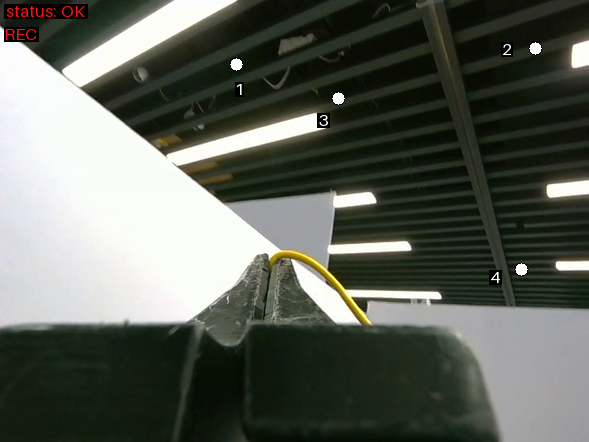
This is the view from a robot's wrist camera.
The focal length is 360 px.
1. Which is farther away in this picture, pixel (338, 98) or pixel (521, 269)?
pixel (521, 269)
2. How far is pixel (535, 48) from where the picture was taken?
about 141 centimetres
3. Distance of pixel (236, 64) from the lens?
about 171 centimetres
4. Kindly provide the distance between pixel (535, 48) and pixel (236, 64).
about 126 centimetres
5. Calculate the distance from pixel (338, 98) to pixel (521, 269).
about 252 centimetres
